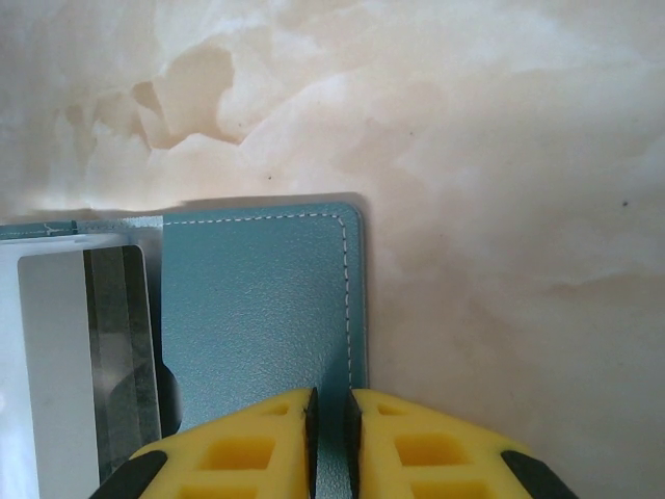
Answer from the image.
1. How far does the camera sit from the surface at x=262, y=52? In centimeters, please.
10.1
2. Need depth of the surface at x=45, y=16 from the camera. In centimeters, please.
14.3
3. how far away is the surface at x=611, y=169 from the camera in this shot
In centimeters, please.
6.9
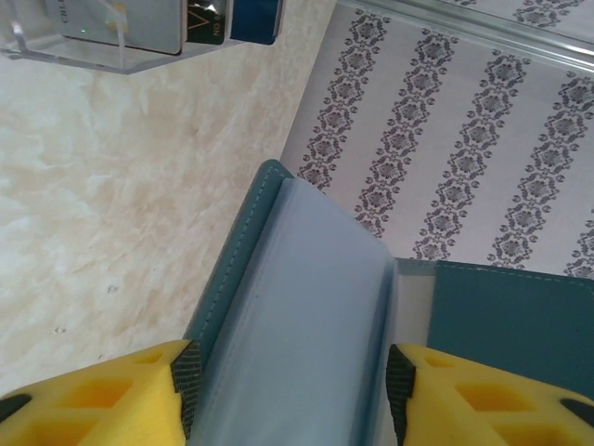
4. How far does the camera sit from the surface at x=282, y=145? In centimeters, please.
68.8
5. Need depth of the surface at x=309, y=159 from the camera. In centimeters, please.
73.5
6. how far away is the surface at x=163, y=131 from the camera in this shot
In centimeters, please.
28.5
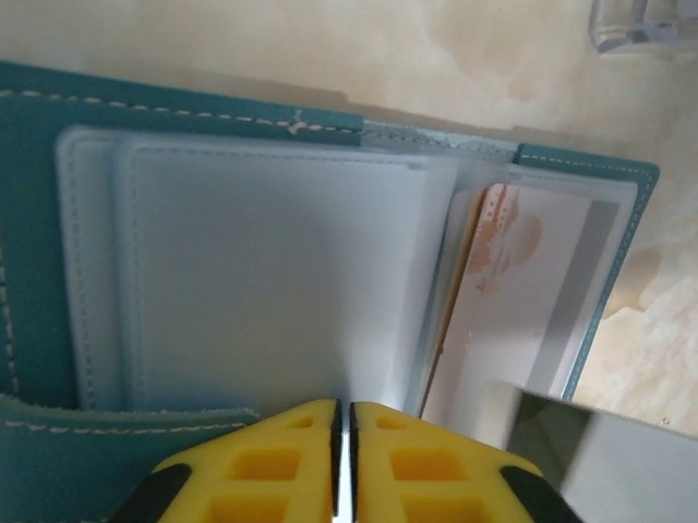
7. How far does the camera sit from the surface at x=495, y=259? In centimeters, please.
10.7
8. Need depth of the surface at x=339, y=175 from the camera. In centimeters, please.
8.0
9. how far away is the surface at x=221, y=252 from the camera in this shot
In centimeters, please.
7.5
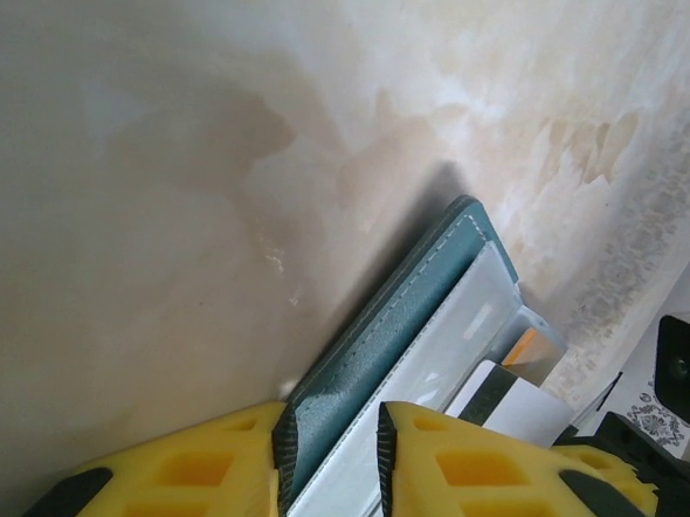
10. How far does the camera sit from the surface at x=249, y=294? In centimeters, please.
7.1
11. Need depth of the surface at x=490, y=268 from the camera. In centimeters, please.
11.1
12. how far away is the surface at x=453, y=123 from the camera in this shot
In centimeters, please.
8.8
